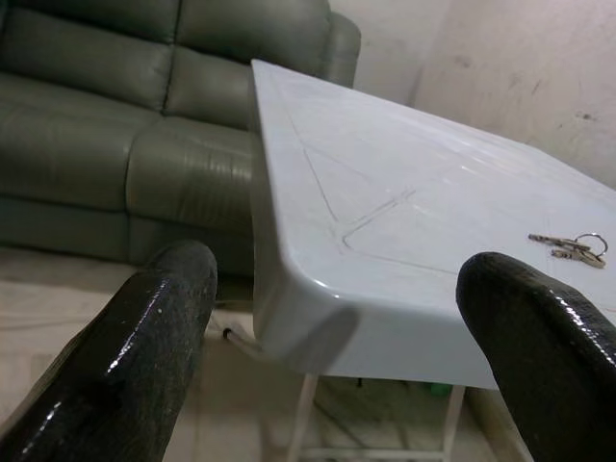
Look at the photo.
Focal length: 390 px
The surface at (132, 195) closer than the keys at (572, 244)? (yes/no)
No
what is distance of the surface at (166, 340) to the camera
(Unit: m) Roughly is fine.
0.07 meters
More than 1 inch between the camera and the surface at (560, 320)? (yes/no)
Yes
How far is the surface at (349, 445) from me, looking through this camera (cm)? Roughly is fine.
91 centimeters
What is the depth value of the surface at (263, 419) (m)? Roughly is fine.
0.91 meters
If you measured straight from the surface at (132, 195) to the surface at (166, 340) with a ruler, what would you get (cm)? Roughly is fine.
98 centimeters
